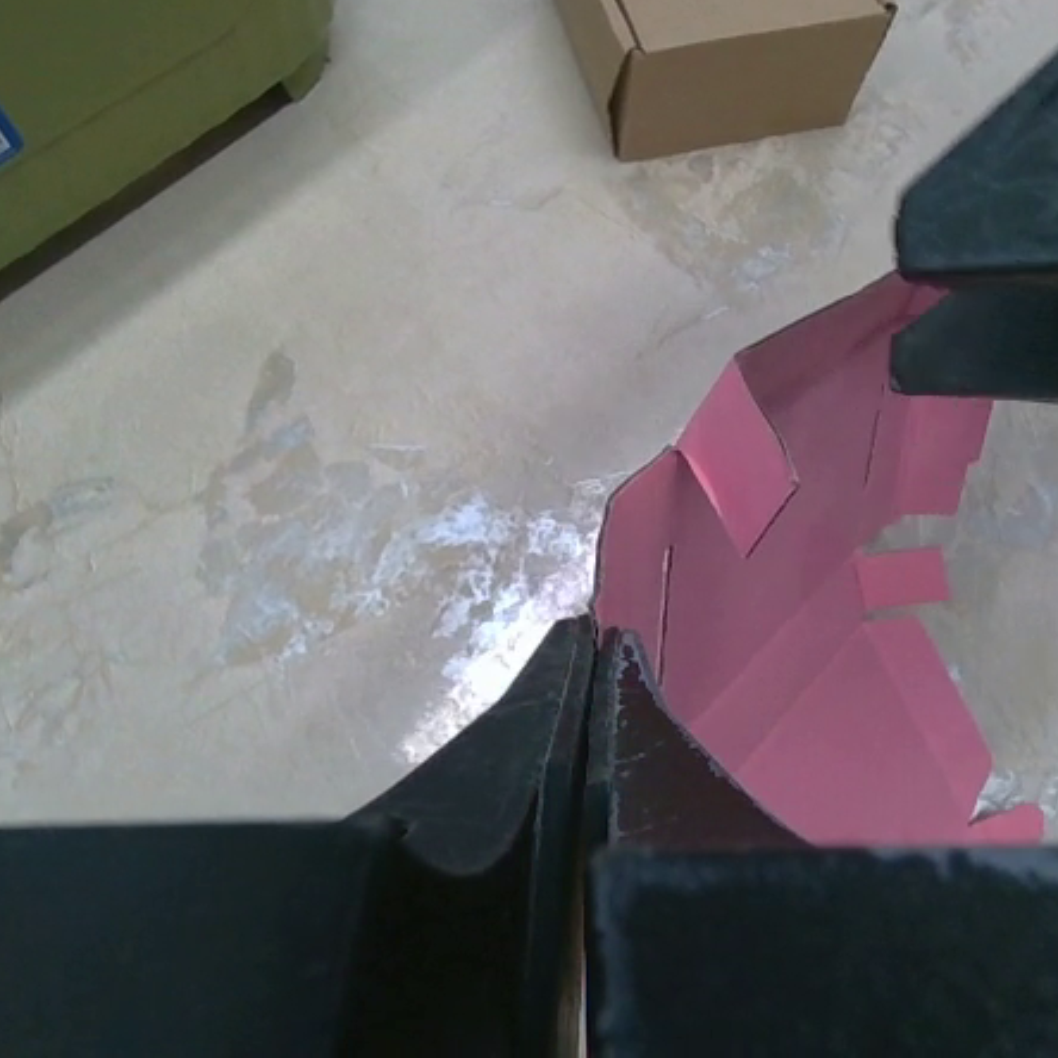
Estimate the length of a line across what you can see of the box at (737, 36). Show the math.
True span ≈ 12.8 cm
Edge pixels: (570, 36), (882, 36)
Apparent span = 882 − 570 = 312 px
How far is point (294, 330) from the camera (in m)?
0.348
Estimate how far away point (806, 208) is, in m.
0.397
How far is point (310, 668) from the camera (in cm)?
30.7
